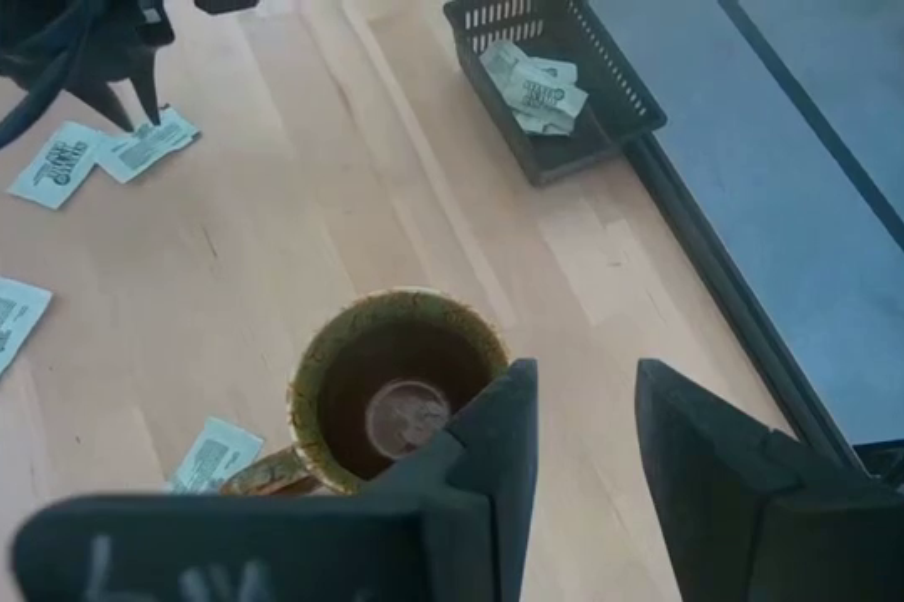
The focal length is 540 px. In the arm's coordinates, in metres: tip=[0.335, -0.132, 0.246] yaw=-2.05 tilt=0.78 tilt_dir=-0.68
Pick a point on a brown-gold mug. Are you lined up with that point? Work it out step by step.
Brown-gold mug: pixel (404, 357)
Going straight down, the gripper lands at: (462, 482)
Error right in the image: about -0.040 m
Error up in the image: about 0.064 m
Image right, in the arm's axes = (cos(yaw), sin(yaw)) = (cos(-2.05), sin(-2.05)) = (-0.461, -0.887)
Image up, in the arm's axes = (-sin(yaw), cos(yaw)) = (0.887, -0.461)
Move = error right * image right + error up * image up = -0.040 * (-0.461, -0.887) + 0.064 * (0.887, -0.461) = (0.075, 0.006) m
Goal = tip + move = (0.335, -0.132) + (0.075, 0.006) = (0.410, -0.126) m
Length of the move = sqrt(0.075^2 + 0.006^2) = 0.075 m
Lined up (within 0.02 m)? 0.075 >= 0.02, so no
